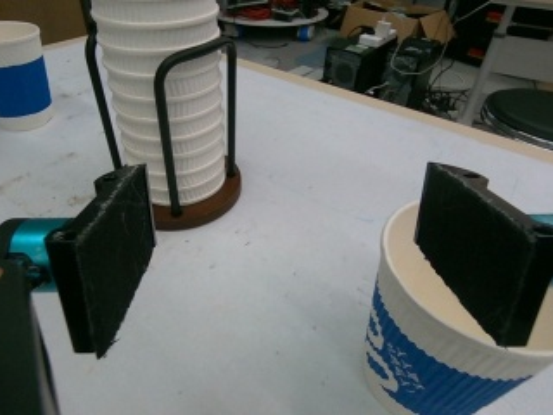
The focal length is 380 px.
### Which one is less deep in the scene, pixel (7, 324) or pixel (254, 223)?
Pixel (7, 324).

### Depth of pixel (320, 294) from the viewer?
About 24.2 cm.

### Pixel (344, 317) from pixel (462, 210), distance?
About 15.4 cm.

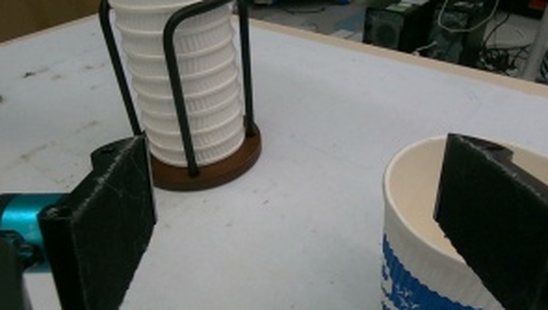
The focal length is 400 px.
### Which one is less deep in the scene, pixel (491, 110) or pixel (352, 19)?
Pixel (491, 110).

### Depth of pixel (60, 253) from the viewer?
About 6.7 cm.

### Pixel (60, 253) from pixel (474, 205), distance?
About 8.9 cm.

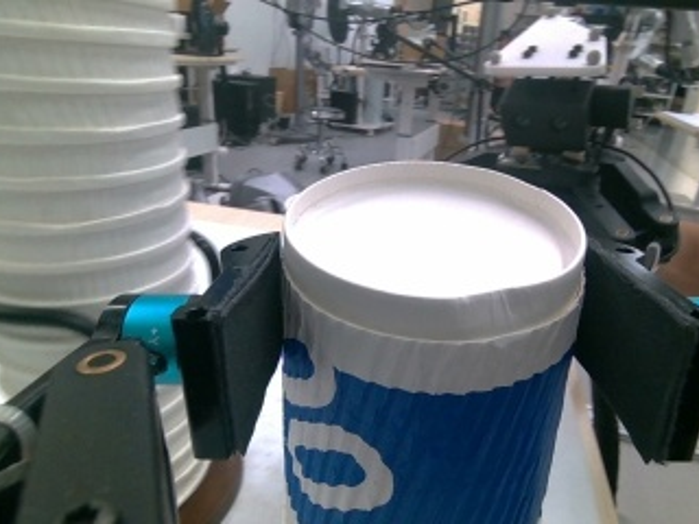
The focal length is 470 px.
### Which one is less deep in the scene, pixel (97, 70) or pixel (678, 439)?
Pixel (678, 439).

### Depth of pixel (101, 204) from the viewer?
About 15.9 cm.

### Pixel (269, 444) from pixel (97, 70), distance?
About 21.2 cm.

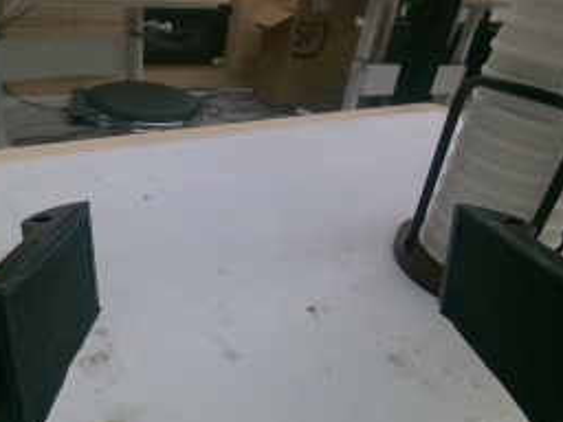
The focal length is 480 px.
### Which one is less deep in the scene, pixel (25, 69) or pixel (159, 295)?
Pixel (159, 295).

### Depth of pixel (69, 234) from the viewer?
About 8.5 cm.

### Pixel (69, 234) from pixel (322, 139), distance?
About 46.2 cm.

